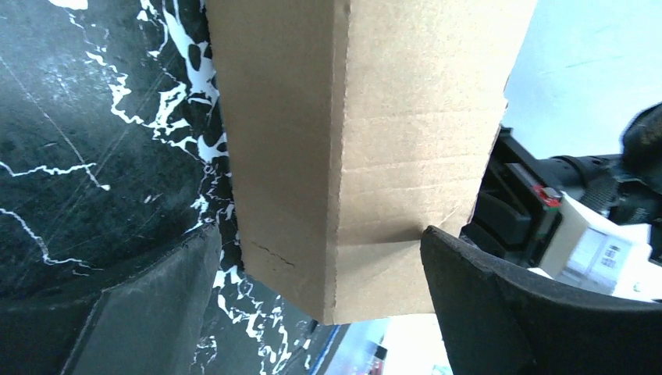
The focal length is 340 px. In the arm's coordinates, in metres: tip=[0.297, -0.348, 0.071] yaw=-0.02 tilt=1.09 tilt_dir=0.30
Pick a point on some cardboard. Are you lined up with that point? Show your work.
Cardboard: pixel (361, 81)
Spot straight below the gripper: (289, 219)
Error right in the picture ≈ 0.001 m
Error up in the picture ≈ 0.068 m
Picture right, in the arm's axes = (cos(yaw), sin(yaw)) = (cos(-0.02), sin(-0.02)) = (1.000, -0.020)
Picture up, in the arm's axes = (-sin(yaw), cos(yaw)) = (0.020, 1.000)
Move = error right × picture right + error up × picture up = 0.001 × (1.000, -0.020) + 0.068 × (0.020, 1.000) = (0.002, 0.068) m
New position = tip + move = (0.297, -0.348) + (0.002, 0.068) = (0.299, -0.280) m
Length of the move = √(0.002² + 0.068²) = 0.068 m
Lined up (within 0.02 m)? 0.068 ≥ 0.02, so no
